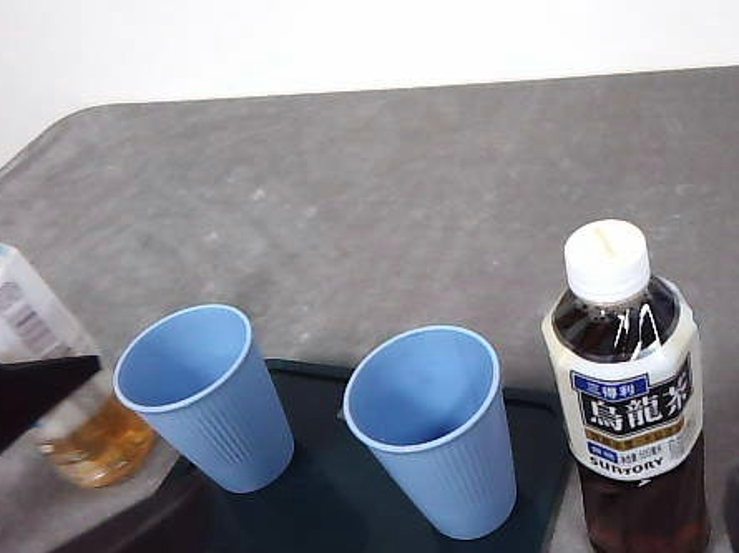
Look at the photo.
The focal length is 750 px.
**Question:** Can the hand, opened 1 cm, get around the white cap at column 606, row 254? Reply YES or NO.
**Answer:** NO

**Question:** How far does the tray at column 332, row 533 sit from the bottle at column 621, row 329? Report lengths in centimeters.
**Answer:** Approximately 25.3 cm.

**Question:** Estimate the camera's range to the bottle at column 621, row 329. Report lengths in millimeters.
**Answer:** Its depth is about 285 mm.

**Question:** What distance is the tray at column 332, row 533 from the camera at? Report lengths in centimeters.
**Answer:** The depth is 45.3 cm.

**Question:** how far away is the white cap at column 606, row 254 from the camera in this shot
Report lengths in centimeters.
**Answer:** 27.6 cm, roughly.

